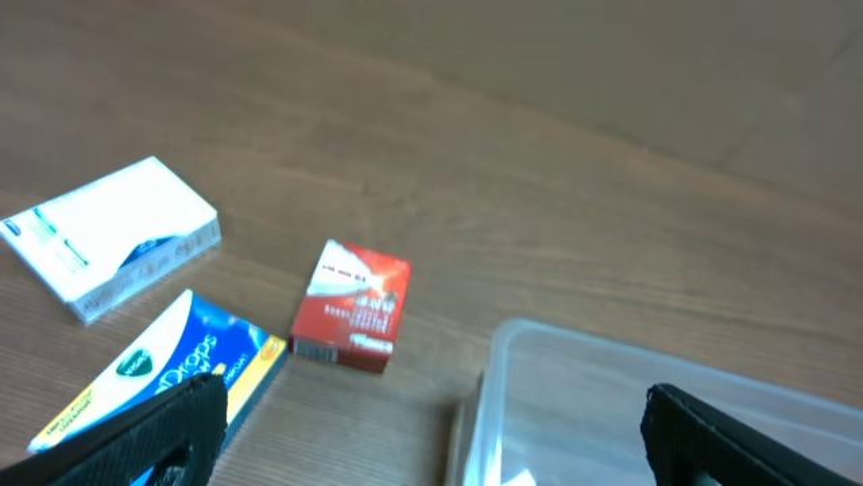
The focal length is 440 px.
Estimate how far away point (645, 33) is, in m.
0.517
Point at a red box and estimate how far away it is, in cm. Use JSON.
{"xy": [348, 316], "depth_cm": 31.6}
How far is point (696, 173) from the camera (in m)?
0.614
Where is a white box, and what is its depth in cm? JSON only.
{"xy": [103, 238], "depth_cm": 29.6}
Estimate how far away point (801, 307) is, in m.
0.492
